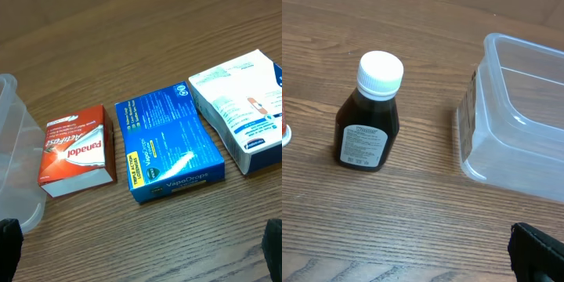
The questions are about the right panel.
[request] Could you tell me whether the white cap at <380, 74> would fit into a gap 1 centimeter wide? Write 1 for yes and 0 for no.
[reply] 0
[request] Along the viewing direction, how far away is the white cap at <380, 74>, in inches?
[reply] 6.3 inches
